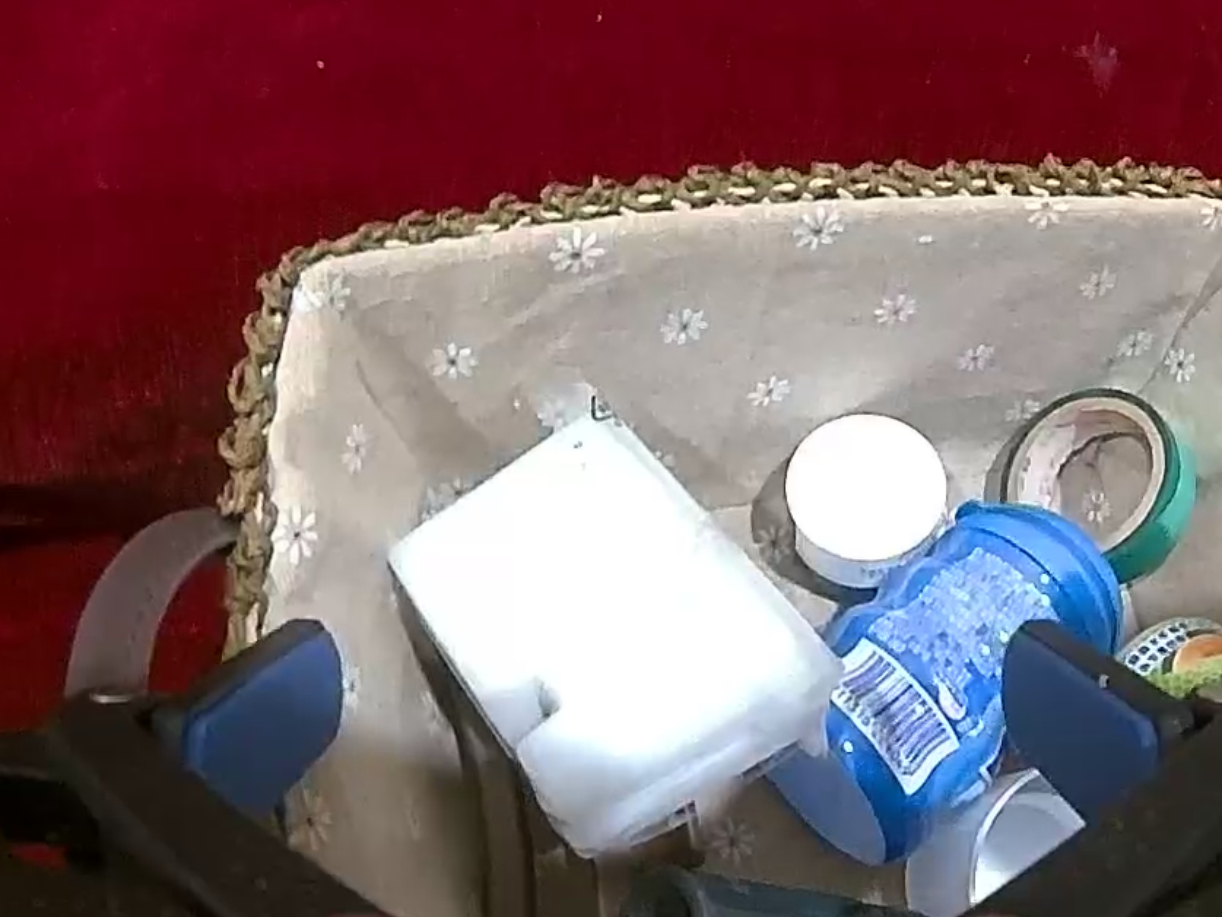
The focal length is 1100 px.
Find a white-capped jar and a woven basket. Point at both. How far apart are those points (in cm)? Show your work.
White-capped jar: pixel (866, 489), depth: about 24.7 cm
Woven basket: pixel (800, 184), depth: about 21.2 cm
Offset across the image: about 6.6 cm
Depth offset = 24.7 - 21.2 = 3.5 cm
Distance = sqrt(offset across the image^2 + depth offset^2) = sqrt(6.6^2 + 3.5^2) = 7.5 cm
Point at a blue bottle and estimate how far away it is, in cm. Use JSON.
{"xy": [961, 646], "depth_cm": 21.3}
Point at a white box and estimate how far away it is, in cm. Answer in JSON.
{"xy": [611, 630], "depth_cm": 18.4}
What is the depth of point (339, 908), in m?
0.063
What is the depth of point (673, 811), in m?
0.171
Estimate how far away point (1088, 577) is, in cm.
22.2
